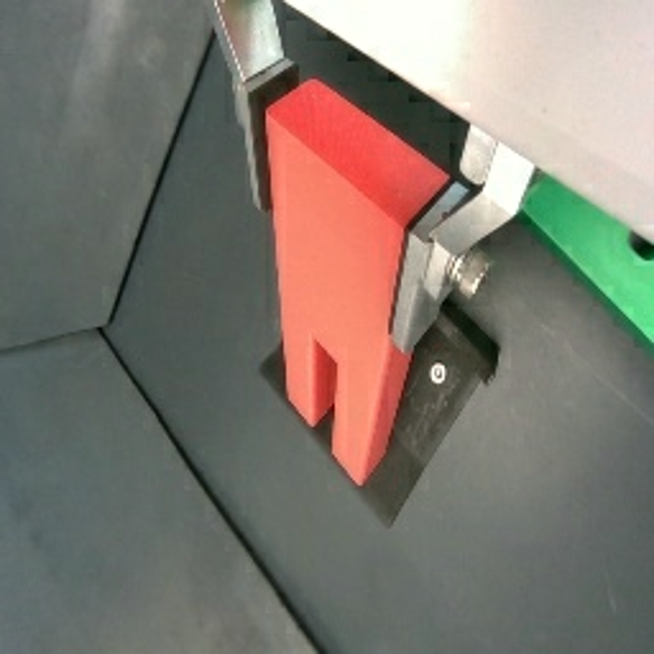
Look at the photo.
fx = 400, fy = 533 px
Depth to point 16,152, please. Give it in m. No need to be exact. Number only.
0.33
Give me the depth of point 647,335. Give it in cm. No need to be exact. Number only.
18
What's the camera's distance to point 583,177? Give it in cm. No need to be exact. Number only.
7
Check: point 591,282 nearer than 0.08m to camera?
no
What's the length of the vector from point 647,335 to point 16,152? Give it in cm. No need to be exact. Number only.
44
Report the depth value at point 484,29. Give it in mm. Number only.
67
